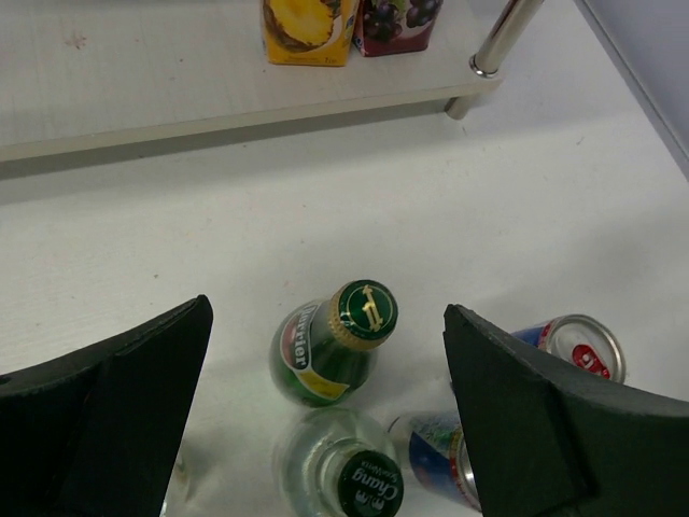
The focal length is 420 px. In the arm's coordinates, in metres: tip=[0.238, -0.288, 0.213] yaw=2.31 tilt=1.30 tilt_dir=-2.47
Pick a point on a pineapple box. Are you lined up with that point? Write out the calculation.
Pineapple box: at (305, 31)
Spot straight below the gripper: (298, 350)
Error right in the picture ≈ -0.007 m
Error up in the picture ≈ 0.249 m
Picture right, in the arm's axes = (cos(yaw), sin(yaw)) = (cos(2.31), sin(2.31)) = (-0.674, 0.739)
Picture up, in the arm's axes = (-sin(yaw), cos(yaw)) = (-0.739, -0.674)
Move = error right * picture right + error up * picture up = -0.007 * (-0.674, 0.739) + 0.249 * (-0.739, -0.674) = (-0.179, -0.173) m
Target = tip + move = (0.238, -0.288) + (-0.179, -0.173) = (0.059, -0.461) m
Length of the move = sqrt((-0.179)^2 + (-0.173)^2) = 0.249 m
Lined up (within 0.02 m)? 0.249 >= 0.02, so no
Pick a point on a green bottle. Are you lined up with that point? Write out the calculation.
Green bottle: at (326, 341)
Spot straight below the gripper: (298, 350)
Error right in the picture ≈ 0.009 m
Error up in the picture ≈ 0.000 m
Picture right, in the arm's axes = (cos(yaw), sin(yaw)) = (cos(2.31), sin(2.31)) = (-0.674, 0.739)
Picture up, in the arm's axes = (-sin(yaw), cos(yaw)) = (-0.739, -0.674)
Move = error right * picture right + error up * picture up = 0.009 * (-0.674, 0.739) + 0.000 * (-0.739, -0.674) = (-0.006, 0.007) m
Target = tip + move = (0.238, -0.288) + (-0.006, 0.007) = (0.232, -0.281) m
Length of the move = sqrt((-0.006)^2 + 0.007^2) = 0.009 m
Lined up (within 0.02 m)? 0.009 < 0.02, so yes
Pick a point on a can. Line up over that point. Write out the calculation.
Can: at (575, 338)
Spot straight below the gripper: (298, 350)
Error right in the picture ≈ 0.160 m
Error up in the picture ≈ 0.014 m
Picture right, in the arm's axes = (cos(yaw), sin(yaw)) = (cos(2.31), sin(2.31)) = (-0.674, 0.739)
Picture up, in the arm's axes = (-sin(yaw), cos(yaw)) = (-0.739, -0.674)
Move = error right * picture right + error up * picture up = 0.160 * (-0.674, 0.739) + 0.014 * (-0.739, -0.674) = (-0.118, 0.109) m
Target = tip + move = (0.238, -0.288) + (-0.118, 0.109) = (0.120, -0.179) m
Length of the move = sqrt((-0.118)^2 + 0.109^2) = 0.161 m
Already lined up (within 0.02 m)? 0.161 >= 0.02, so no
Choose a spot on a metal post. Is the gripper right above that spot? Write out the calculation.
Metal post: at (508, 24)
Spot straight below the gripper: (298, 350)
Error right in the picture ≈ 0.164 m
Error up in the picture ≈ 0.286 m
Picture right, in the arm's axes = (cos(yaw), sin(yaw)) = (cos(2.31), sin(2.31)) = (-0.674, 0.739)
Picture up, in the arm's axes = (-sin(yaw), cos(yaw)) = (-0.739, -0.674)
Move = error right * picture right + error up * picture up = 0.164 * (-0.674, 0.739) + 0.286 * (-0.739, -0.674) = (-0.322, -0.072) m
Target = tip + move = (0.238, -0.288) + (-0.322, -0.072) = (-0.084, -0.360) m
Length of the move = sqrt((-0.322)^2 + (-0.072)^2) = 0.330 m
Lined up (within 0.02 m)? 0.330 >= 0.02, so no
